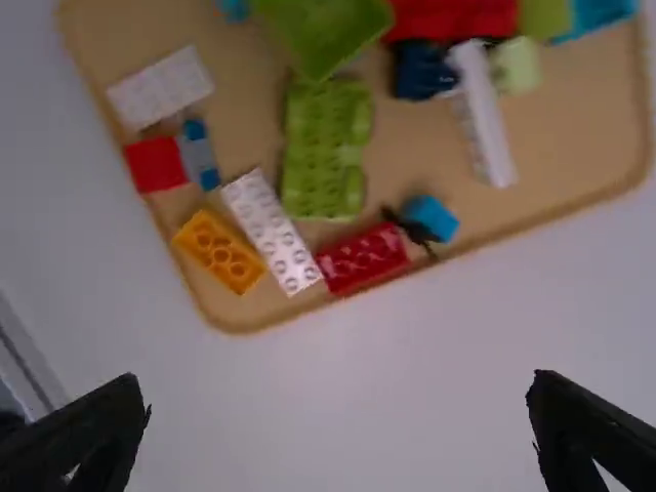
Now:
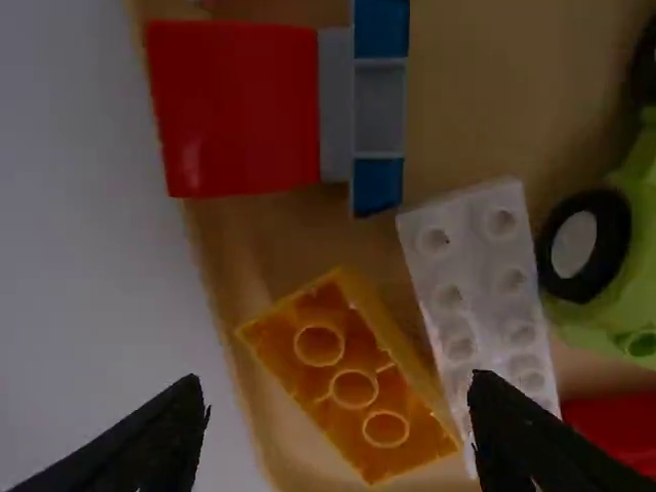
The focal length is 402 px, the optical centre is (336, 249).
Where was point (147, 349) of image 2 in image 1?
[138, 275]
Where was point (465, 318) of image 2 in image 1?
[257, 221]
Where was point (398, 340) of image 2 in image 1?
[234, 235]
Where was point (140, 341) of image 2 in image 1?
[135, 273]
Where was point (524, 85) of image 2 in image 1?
[250, 137]
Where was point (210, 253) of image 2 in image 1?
[157, 222]
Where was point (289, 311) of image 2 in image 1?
[189, 229]
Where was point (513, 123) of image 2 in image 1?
[251, 150]
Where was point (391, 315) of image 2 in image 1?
[233, 230]
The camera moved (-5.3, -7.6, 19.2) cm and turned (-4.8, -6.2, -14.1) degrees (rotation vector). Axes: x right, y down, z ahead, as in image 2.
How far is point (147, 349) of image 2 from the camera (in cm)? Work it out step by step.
Same point in image 1: (138, 275)
Lens distortion: small
Corrected for the turn = (138, 275) rotated by (4.8, 6.2, 14.1) degrees = (192, 199)
Shift in y = 199 - 349 = -150 px
Pixels from centre = 199 - 249 = -50 px
Depth = (focal length * move down - pixels from centre * move ahead) / shift = (402 * (-7.6) - (-50) * 19.2) / (-150) = (-3055.2 - (-960)) / (-150) = -2095.2 / (-150) = 14.0 cm
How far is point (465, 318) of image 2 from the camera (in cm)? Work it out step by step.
Same point in image 1: (257, 221)
Lens distortion: small
Corrected for the turn = (257, 221) rotated by (4.8, 6.2, 14.1) degrees = (314, 175)
Shift in x = 314 - 465 = -151 px
Pixels from centre = 314 - 336 = -22 px
Depth = (focal length * move right - pixels from centre * move ahead) / shift = (402 * (-5.3) - (-22) * 19.2) / (-151) = (-2130.6 - (-422.4)) / (-151) = -1708.2 / (-151) = 11.3 cm
